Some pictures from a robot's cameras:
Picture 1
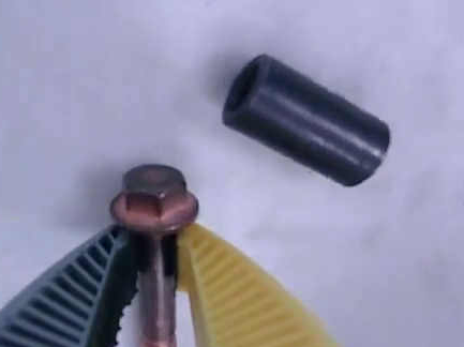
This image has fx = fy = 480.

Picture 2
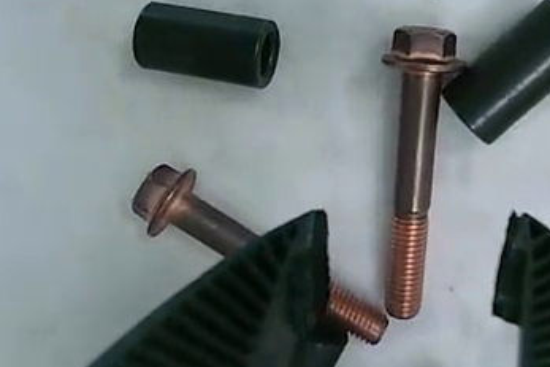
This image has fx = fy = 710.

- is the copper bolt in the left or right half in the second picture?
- left
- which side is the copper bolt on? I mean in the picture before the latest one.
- left
